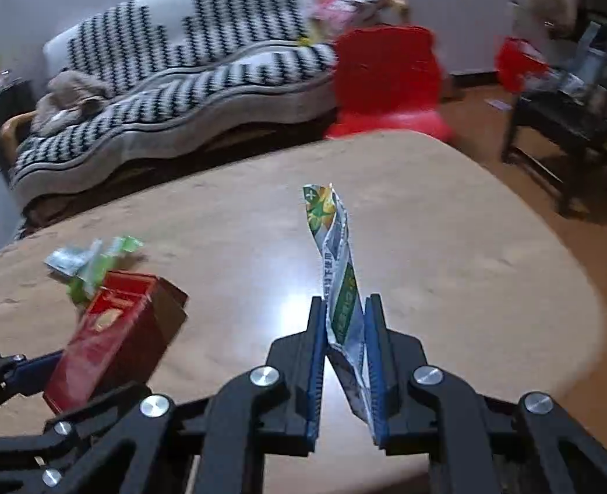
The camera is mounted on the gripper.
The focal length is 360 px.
Query: Checking: how far is the point at x=290, y=67 from my camera right now?
Result: Approximately 106.2 centimetres
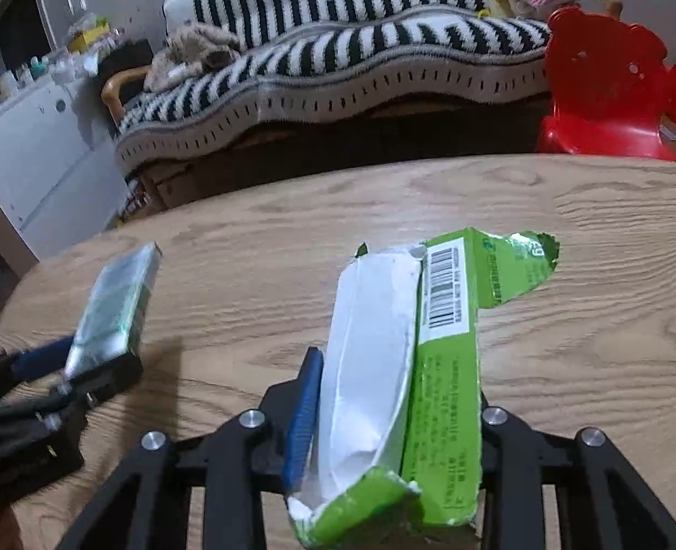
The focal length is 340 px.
Query: Checking: how far is the point at x=641, y=412 from my camera right now?
Result: Approximately 10.8 centimetres
